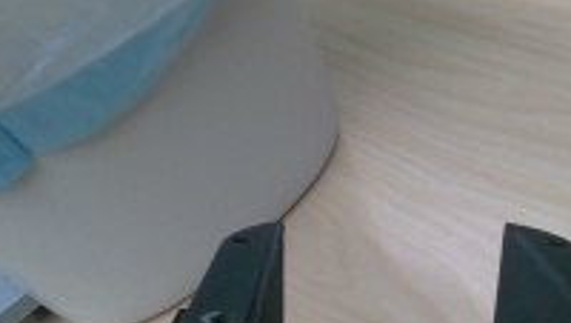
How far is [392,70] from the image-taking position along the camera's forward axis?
1.165 feet

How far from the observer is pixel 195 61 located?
0.739ft

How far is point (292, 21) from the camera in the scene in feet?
0.867

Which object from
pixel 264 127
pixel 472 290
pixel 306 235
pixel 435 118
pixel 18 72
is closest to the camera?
pixel 18 72

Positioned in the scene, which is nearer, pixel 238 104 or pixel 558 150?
pixel 238 104

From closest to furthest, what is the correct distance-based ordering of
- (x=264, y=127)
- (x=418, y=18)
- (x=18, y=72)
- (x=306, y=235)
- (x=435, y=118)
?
1. (x=18, y=72)
2. (x=264, y=127)
3. (x=306, y=235)
4. (x=435, y=118)
5. (x=418, y=18)

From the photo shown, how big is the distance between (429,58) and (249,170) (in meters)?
0.141

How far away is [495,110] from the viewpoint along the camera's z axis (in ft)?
1.011

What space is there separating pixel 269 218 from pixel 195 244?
41 millimetres

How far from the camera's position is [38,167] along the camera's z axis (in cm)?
20.8

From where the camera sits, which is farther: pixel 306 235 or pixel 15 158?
pixel 306 235

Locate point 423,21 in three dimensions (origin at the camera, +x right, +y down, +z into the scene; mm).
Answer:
(84, -83, 377)

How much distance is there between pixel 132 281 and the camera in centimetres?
26.2

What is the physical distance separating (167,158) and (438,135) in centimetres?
14.1

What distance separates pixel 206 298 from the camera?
0.258ft

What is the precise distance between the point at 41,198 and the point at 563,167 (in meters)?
0.214

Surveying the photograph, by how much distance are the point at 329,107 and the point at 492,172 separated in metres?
0.084

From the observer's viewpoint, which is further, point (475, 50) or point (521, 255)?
point (475, 50)

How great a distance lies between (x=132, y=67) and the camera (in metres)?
0.196

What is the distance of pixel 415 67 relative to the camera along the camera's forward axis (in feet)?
1.149

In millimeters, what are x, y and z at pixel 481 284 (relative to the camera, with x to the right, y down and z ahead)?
(80, 50, 243)

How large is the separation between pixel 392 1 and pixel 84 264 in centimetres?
25.7

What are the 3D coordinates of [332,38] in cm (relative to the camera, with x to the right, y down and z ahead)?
(3.0, -7.5, 39.4)
